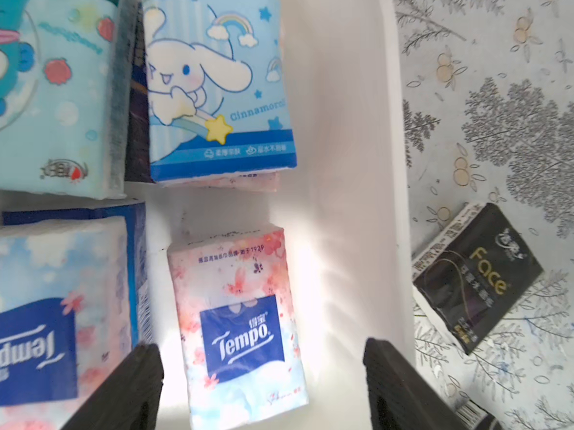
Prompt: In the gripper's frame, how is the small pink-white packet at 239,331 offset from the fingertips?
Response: 0.7 centimeters left, then 3.0 centimeters down, then 3.2 centimeters forward

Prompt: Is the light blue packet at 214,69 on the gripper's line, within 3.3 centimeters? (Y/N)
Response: N

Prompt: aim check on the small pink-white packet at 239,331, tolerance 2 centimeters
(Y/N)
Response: N

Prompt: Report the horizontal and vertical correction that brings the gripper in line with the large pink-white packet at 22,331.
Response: 7.2 centimeters left, then 0.1 centimeters up

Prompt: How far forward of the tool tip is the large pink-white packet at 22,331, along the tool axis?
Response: 0.7 centimeters

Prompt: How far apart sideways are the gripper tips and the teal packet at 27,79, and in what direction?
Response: 7.1 centimeters left

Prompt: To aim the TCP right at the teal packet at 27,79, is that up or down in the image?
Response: Up

